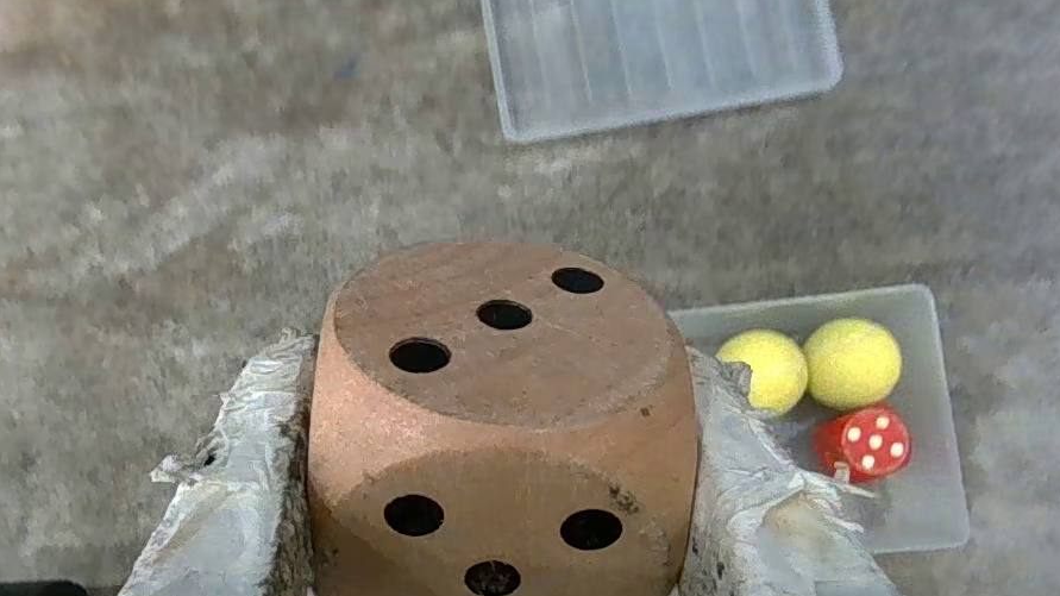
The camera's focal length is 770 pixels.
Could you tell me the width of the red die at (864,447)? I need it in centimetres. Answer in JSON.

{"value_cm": 6.3}

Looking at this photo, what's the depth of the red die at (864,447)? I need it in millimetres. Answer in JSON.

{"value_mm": 535}

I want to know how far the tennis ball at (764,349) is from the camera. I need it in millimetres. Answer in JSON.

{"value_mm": 541}

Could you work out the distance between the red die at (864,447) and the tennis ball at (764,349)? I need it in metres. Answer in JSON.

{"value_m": 0.097}

